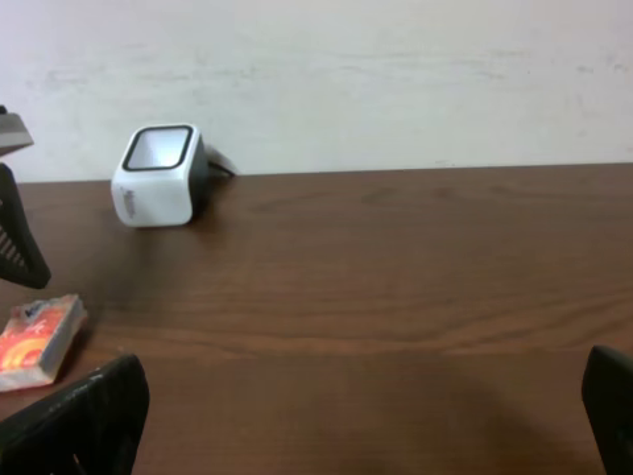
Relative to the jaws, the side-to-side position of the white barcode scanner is 22 cm left.
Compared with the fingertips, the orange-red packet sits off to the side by 23 cm left.
